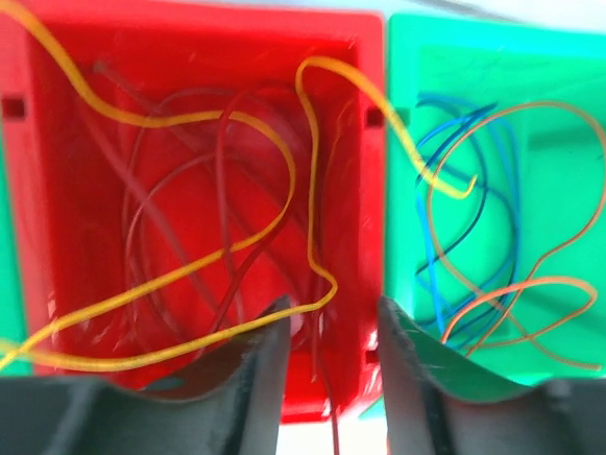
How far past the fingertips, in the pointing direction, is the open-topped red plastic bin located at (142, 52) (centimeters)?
6.6 centimeters.
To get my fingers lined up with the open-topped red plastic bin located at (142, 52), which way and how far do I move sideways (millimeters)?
Left 68 millimeters.
